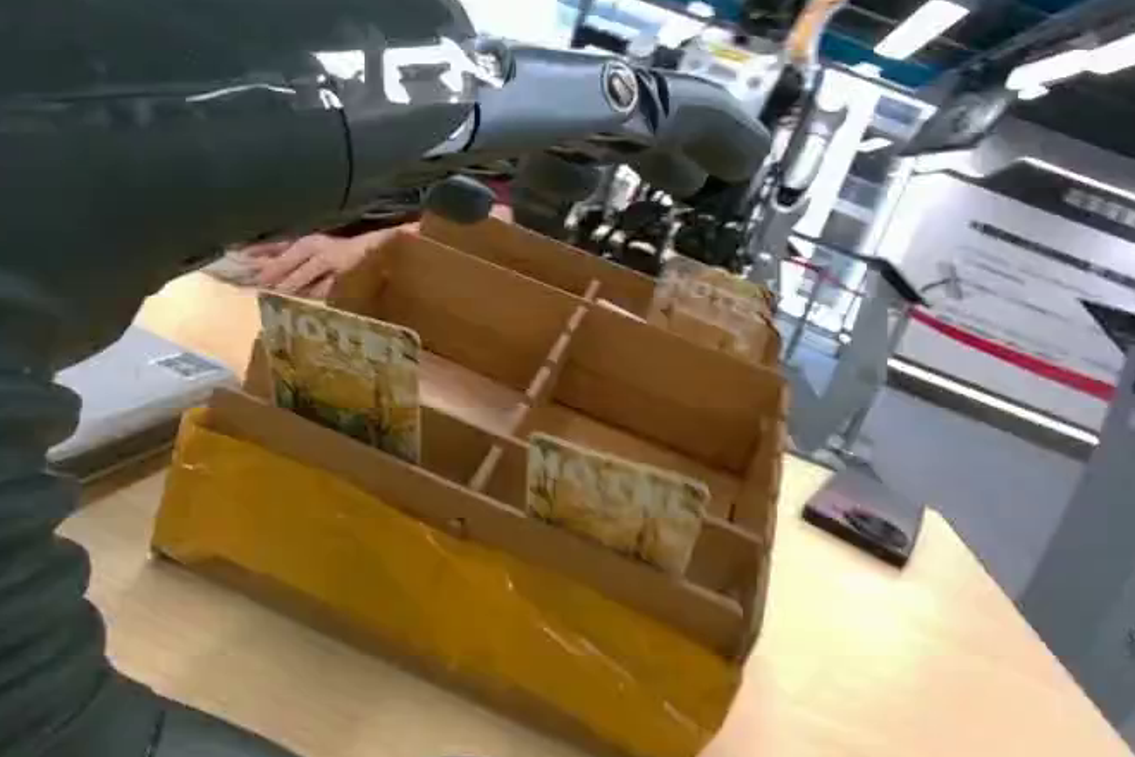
Question: What's the minimum gripper opening that fits around the cards? I need it in centimetres. Round it.
Answer: 5

Question: What depth does the camera see the cards at? I need it in centimetres. Round it.
Answer: 23

